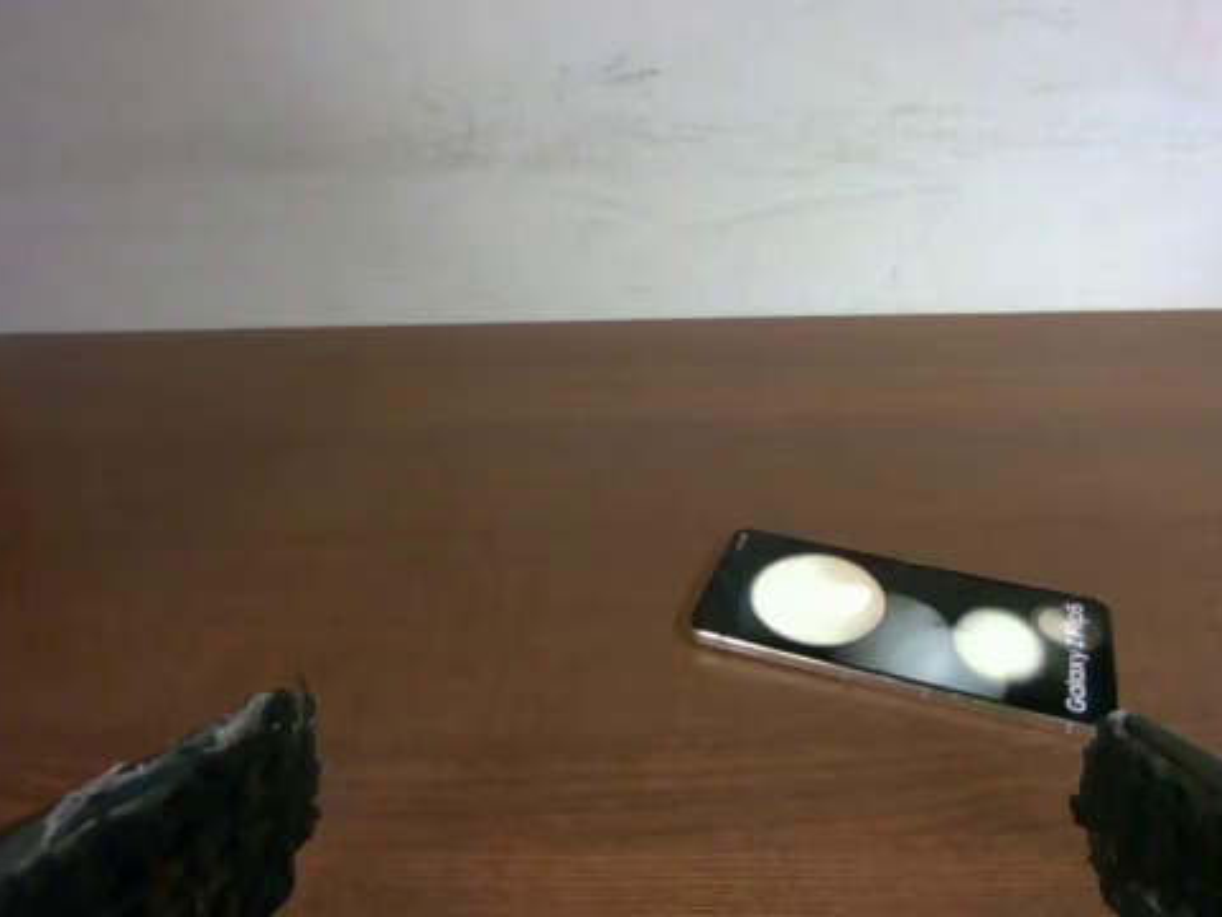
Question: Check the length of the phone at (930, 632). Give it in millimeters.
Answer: 166mm

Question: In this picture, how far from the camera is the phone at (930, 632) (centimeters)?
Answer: 33.4cm

